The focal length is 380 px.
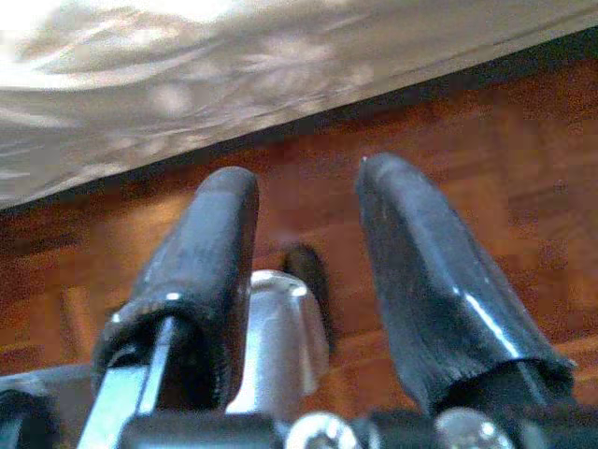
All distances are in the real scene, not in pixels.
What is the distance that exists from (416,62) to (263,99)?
0.586ft

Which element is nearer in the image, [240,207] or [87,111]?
[240,207]

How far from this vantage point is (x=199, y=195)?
0.241 ft

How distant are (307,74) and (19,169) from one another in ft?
1.123

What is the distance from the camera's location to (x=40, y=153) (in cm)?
39.9

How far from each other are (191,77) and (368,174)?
1.020 ft

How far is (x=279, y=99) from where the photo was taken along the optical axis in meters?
0.427

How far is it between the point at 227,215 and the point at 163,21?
29.2cm

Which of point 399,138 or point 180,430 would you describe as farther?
point 399,138

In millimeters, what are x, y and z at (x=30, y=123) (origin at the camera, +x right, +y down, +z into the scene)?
(-245, -90, 344)

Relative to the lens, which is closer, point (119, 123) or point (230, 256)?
point (230, 256)

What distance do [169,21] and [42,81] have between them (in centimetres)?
11.7

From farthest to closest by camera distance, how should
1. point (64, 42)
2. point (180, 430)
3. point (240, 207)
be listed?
point (64, 42) > point (240, 207) > point (180, 430)

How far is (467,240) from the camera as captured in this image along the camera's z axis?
0.202 feet

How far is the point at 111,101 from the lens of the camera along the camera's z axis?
1.129ft

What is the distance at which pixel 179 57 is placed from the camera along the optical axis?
0.321m

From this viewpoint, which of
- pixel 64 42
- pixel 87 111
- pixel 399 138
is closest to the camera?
pixel 64 42

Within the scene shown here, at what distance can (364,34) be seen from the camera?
35.3 centimetres

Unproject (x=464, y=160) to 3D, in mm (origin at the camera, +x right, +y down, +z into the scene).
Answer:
(300, -108, 657)

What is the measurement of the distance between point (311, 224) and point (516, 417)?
2.073 feet

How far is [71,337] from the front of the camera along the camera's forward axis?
73.7 centimetres

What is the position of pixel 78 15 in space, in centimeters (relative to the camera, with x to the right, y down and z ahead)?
(-16.6, -15.7, 28.3)

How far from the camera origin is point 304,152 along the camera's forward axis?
66.9 cm
